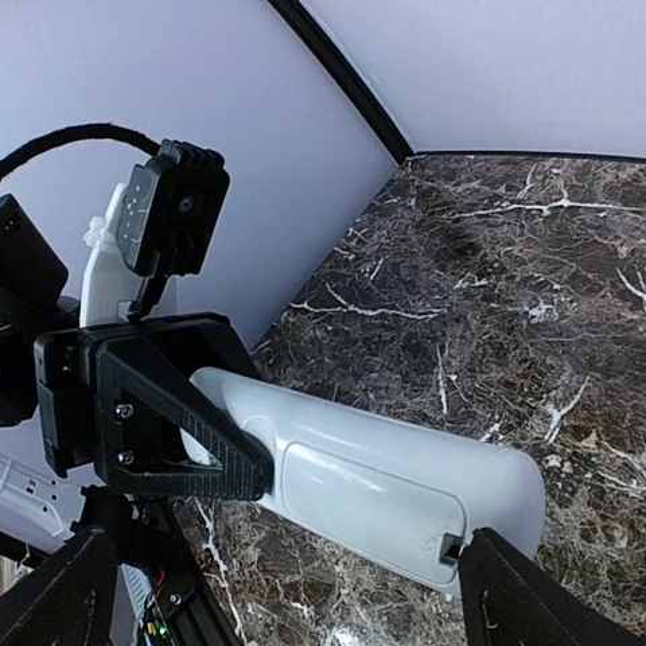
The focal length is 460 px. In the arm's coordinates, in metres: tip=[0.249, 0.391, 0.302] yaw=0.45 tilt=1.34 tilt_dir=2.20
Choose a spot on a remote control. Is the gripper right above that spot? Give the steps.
Remote control: pixel (411, 491)
Where the gripper would land: (539, 634)
Offset right in the image ≈ 0.023 m, ignoring height (the point only appears left of the landing spot because of the viewpoint)
Offset up in the image ≈ 0.018 m
Image right, in the arm's axes = (cos(yaw), sin(yaw)) = (cos(0.45), sin(0.45)) = (0.900, 0.435)
Image up, in the arm's axes = (-sin(yaw), cos(yaw)) = (-0.435, 0.900)
Move = offset right · image right + offset up · image up = 0.023 · (0.900, 0.435) + 0.018 · (-0.435, 0.900) = (0.013, 0.026) m
New position = tip + move = (0.249, 0.391) + (0.013, 0.026) = (0.262, 0.417) m
Distance to move = √(0.013² + 0.026²) = 0.029 m
Lined up (within 0.02 m)? 0.029 ≥ 0.02, so no
